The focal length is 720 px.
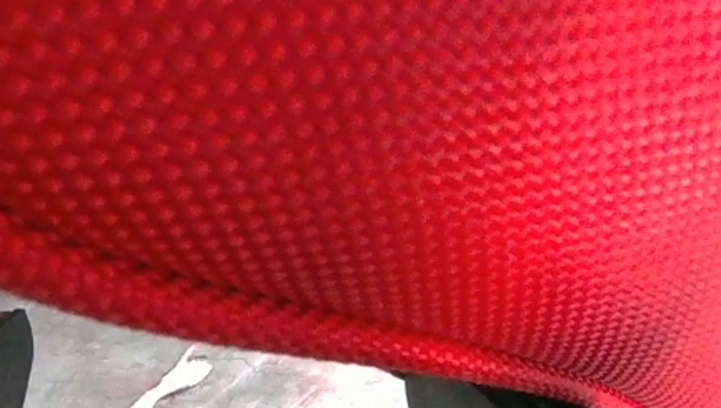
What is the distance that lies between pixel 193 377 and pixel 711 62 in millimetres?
162

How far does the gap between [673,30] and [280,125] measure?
3.8 centimetres

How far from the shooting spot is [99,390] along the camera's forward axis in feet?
0.597

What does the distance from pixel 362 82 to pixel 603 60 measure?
23 millimetres

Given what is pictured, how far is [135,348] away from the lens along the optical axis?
0.182 m

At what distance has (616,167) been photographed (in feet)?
0.256

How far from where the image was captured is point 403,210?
7.1 cm

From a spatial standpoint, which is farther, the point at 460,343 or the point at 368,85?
the point at 460,343

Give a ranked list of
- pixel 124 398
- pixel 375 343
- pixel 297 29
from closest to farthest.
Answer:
pixel 297 29
pixel 375 343
pixel 124 398

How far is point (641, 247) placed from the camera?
86 millimetres

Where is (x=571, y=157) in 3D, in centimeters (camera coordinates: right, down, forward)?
(2.0, -0.4, 7.5)

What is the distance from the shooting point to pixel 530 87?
0.068 meters

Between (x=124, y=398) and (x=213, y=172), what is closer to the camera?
(x=213, y=172)

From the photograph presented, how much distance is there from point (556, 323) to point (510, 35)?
39 mm

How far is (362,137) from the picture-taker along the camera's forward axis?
0.065m

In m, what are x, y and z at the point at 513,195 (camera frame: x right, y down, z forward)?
(0.015, -0.001, 0.075)

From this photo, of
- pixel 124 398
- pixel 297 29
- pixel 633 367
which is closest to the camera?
pixel 297 29

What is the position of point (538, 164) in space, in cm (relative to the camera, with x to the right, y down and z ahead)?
(1.7, -0.4, 7.4)

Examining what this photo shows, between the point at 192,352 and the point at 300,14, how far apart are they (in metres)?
0.155

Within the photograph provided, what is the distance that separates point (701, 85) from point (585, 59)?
1.5 centimetres

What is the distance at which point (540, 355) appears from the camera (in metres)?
0.093

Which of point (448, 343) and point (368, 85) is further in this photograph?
point (448, 343)

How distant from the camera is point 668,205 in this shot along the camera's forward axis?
0.276 ft
